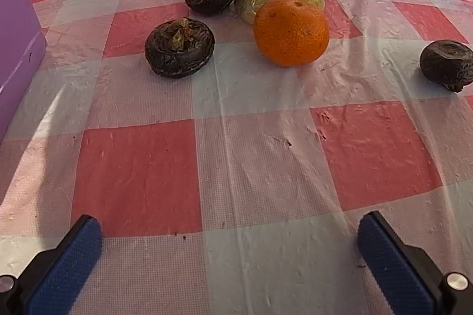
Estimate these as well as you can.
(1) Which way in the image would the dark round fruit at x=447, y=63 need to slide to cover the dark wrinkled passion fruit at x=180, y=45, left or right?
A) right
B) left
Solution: B) left
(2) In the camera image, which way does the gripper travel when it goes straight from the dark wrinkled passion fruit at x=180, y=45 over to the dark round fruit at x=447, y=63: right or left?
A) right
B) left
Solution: A) right
